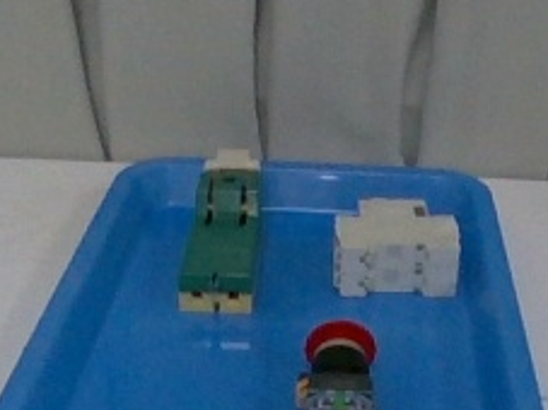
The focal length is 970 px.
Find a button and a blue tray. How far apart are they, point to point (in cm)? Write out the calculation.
Button: at (339, 391), depth ≈ 46.6 cm
Blue tray: at (160, 375), depth ≈ 52.6 cm
Difference across the image ≈ 9.6 cm
Depth difference = 52.6 − 46.6 = 6.0 cm
Total distance = √(difference across the image² + depth difference²) = √(9.6² + 6.0²) = 11.3 cm
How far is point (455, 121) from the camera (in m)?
0.708
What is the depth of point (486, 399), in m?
0.511
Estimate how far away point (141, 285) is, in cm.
59.9
